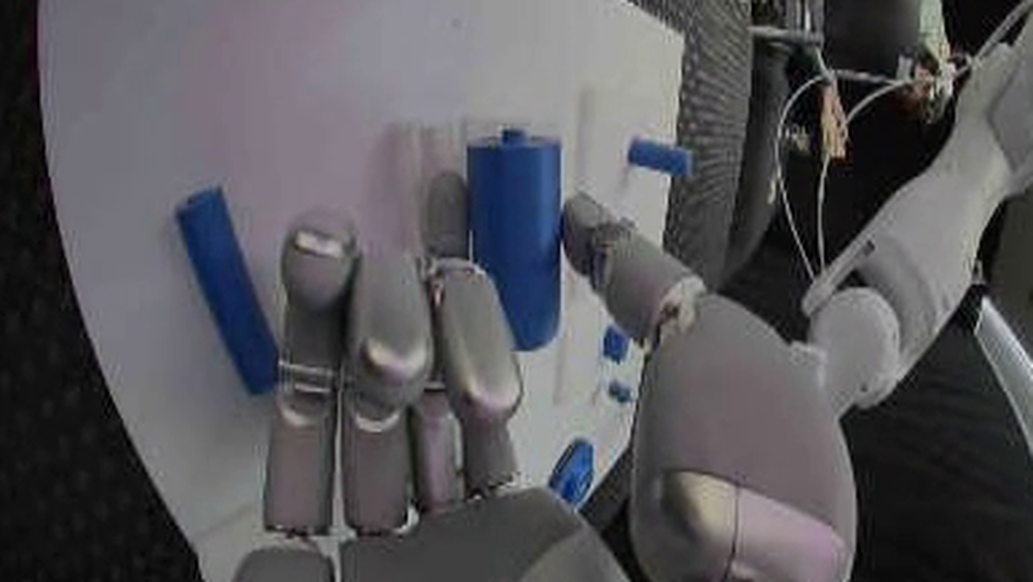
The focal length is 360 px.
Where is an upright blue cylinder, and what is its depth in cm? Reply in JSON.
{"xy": [511, 234], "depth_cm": 12.5}
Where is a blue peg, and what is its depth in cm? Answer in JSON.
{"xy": [229, 288], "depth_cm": 7.9}
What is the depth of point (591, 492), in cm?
38.4
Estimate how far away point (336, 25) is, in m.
0.10
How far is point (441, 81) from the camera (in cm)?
12.8
